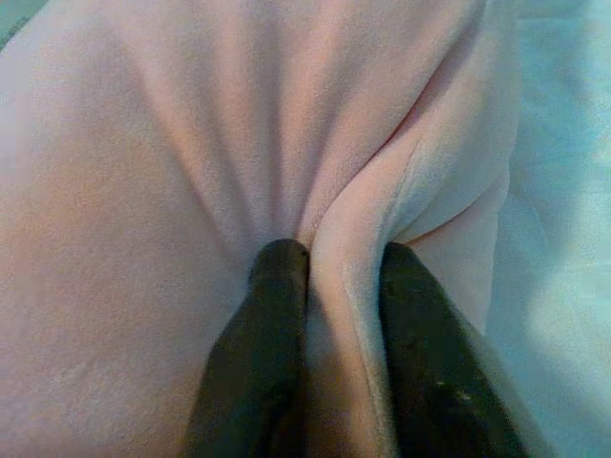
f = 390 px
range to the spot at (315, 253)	0.085 m.
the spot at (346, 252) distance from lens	0.077 m.
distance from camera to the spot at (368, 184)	0.088 m.
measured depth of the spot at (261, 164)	0.093 m.
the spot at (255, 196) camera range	0.093 m.
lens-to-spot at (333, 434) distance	0.063 m.
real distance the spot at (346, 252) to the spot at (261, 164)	0.031 m.
